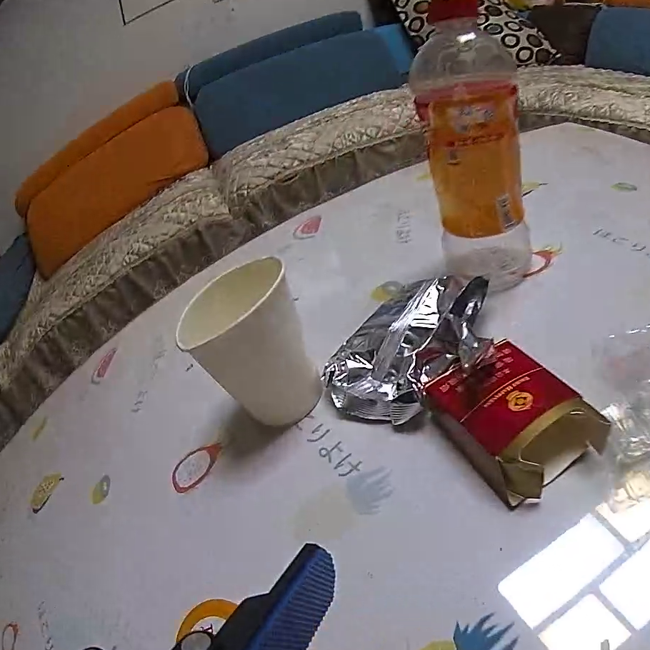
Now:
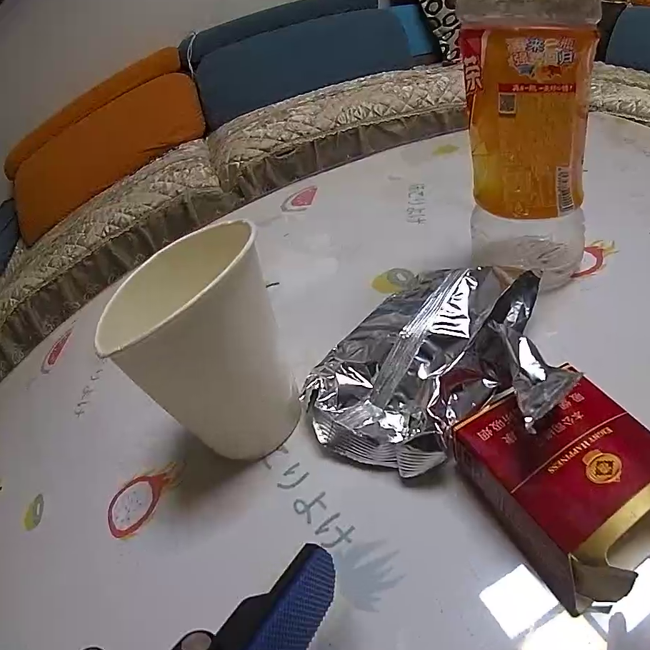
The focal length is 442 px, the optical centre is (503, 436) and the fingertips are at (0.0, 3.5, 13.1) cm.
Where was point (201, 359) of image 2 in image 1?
[252, 355]
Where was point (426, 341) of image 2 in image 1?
[408, 332]
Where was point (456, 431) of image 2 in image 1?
[426, 388]
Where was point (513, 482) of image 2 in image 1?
[461, 415]
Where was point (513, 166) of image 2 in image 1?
[463, 200]
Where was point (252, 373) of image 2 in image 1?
[287, 364]
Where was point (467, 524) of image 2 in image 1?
[437, 452]
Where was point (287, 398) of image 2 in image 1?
[312, 379]
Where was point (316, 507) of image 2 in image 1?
[334, 451]
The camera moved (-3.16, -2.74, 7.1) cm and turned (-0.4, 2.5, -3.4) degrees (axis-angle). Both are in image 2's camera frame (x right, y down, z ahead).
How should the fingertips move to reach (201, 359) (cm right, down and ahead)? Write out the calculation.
Match in image 1: (252, 355)
Lens distortion: too large to triangulate
Depth ≈ 12.4 cm
Right of the camera ≈ -10.4 cm
Down from the camera ≈ -2.6 cm
From the fingertips = (right, down, depth) − fingertips = (-10.4, -2.6, 12.4) − (0.0, 3.5, 13.1) = (-10.4, -6.1, -0.7) cm
Between the fingers? no
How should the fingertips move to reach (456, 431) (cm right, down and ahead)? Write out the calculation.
Match in image 1: (426, 388)
Lens distortion: small
Corrected for the turn = (426, 388) rotated by (0.4, -2.5, 3.4) degrees = (409, 379)
Shift in y = 379 − 431 = -52 px
Pixels from centre = 379 − 436 = -57 px
Depth = (focal length × move down − pixels from centre × move ahead) ÷ shift = (442 × (-2.74) − (-57) × 7.1) ÷ (-52) = (-1211.08 − (-404.7)) ÷ (-52) = -806.38 ÷ (-52) = 15.5 cm
Right of the camera = (x − centre x) × depth ÷ focal length = (456 − 503) × 15.5 ÷ 442 = -1.6 cm
Down from the camera = (y − centre y) × depth ÷ focal length = (431 − 436) × 15.5 ÷ 442 = -0.2 cm
From the fingertips = (right, down, depth) − fingertips = (-1.6, -0.2, 15.5) − (0.0, 3.5, 13.1) = (-1.6, -3.7, 2.4) cm
Between the fingers? no
